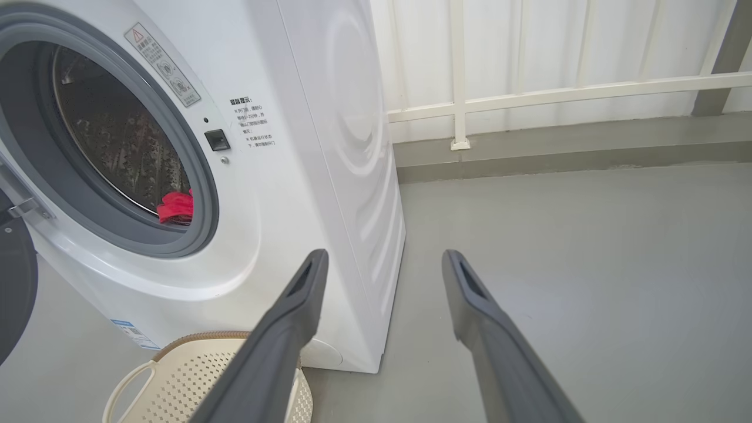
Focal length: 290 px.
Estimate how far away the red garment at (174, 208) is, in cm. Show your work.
Physical size ≈ 5.5 cm
Edges: (173, 192), (176, 222)
Size in the image = √((176 − 173)² + (222 − 192)²) = 30 px
Distance from the camera = focal length × physical size ÷ size in the image = 290 × 5.5 ÷ 30 = 53.2 cm
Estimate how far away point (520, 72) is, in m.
1.017
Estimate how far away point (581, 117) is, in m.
1.138
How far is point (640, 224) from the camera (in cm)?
73.3
